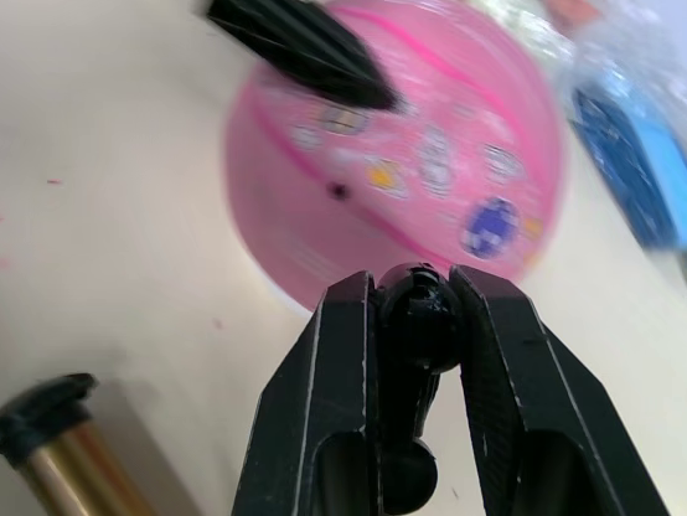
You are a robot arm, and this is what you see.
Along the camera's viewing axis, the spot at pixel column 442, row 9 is 0.19 m out.
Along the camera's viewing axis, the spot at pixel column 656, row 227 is 0.47 m out.
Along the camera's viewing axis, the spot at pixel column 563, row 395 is 0.06 m out.
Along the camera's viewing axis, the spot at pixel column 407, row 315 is 0.09 m out.
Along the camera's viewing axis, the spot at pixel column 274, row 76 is 0.19 m out.
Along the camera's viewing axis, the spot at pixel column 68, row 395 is 0.19 m out.
